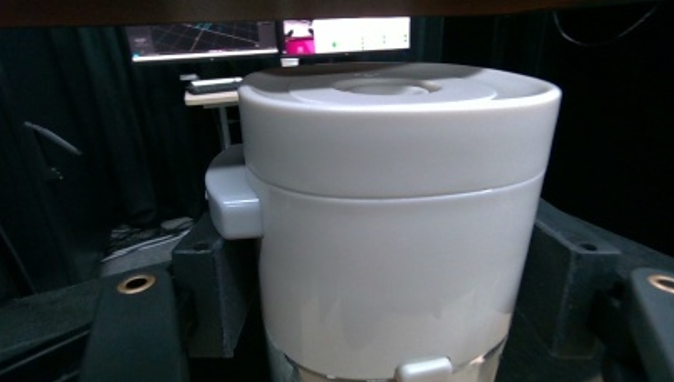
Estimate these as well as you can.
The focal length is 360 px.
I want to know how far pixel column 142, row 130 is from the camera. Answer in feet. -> 5.7 feet
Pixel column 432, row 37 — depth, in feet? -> 6.0 feet
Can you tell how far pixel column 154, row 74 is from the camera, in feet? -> 5.5 feet
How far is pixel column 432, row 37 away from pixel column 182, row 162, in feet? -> 4.7 feet
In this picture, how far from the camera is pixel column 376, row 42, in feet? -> 5.7 feet
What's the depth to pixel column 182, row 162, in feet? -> 6.0 feet
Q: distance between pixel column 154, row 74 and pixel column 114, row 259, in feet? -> 2.8 feet
